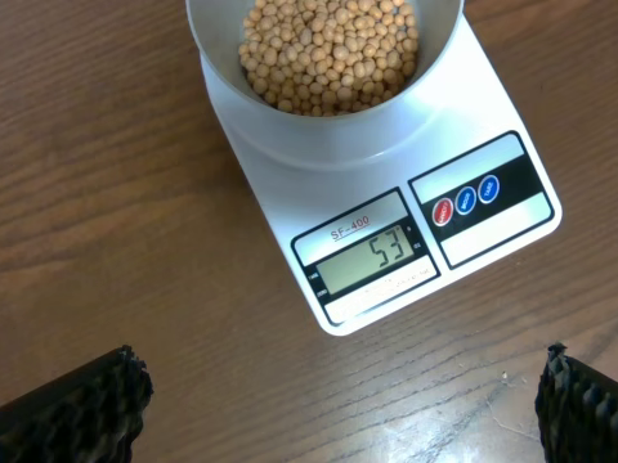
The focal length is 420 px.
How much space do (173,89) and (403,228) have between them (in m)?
0.168

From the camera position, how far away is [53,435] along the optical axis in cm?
7.4

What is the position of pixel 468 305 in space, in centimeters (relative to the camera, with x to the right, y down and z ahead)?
(9.3, 4.3, 23.8)

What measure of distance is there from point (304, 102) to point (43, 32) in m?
0.196

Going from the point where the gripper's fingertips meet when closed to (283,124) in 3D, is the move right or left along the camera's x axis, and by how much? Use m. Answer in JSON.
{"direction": "left", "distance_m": 0.019}

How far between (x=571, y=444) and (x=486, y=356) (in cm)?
16.3

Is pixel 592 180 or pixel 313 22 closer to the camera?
pixel 313 22

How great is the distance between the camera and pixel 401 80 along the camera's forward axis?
208 mm

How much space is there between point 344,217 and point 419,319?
7.5 cm

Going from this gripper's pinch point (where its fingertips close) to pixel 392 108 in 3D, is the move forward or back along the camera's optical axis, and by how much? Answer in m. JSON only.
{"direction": "forward", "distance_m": 0.113}

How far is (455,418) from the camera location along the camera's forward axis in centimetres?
23.3

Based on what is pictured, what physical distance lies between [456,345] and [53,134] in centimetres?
28.0

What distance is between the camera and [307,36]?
0.675 ft

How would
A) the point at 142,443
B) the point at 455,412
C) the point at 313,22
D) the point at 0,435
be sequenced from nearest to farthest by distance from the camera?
the point at 0,435 → the point at 313,22 → the point at 455,412 → the point at 142,443

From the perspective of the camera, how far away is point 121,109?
0.273m

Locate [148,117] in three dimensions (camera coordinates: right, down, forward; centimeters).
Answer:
(-9.9, -7.1, 27.1)

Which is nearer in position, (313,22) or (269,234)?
(313,22)

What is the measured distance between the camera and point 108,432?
0.089 m

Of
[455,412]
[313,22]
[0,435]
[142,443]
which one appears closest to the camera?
[0,435]

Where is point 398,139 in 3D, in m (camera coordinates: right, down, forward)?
(0.049, -0.050, 0.222)

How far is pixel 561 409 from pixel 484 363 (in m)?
0.161

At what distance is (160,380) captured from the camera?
25.5cm

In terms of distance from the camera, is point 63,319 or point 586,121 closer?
point 586,121

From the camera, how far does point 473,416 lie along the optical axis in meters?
0.232

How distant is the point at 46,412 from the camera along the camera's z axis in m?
0.072

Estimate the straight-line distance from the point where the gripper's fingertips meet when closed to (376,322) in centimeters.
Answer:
15.3

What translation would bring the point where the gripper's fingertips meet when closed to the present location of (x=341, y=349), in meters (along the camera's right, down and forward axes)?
(0.012, 0.035, 0.149)
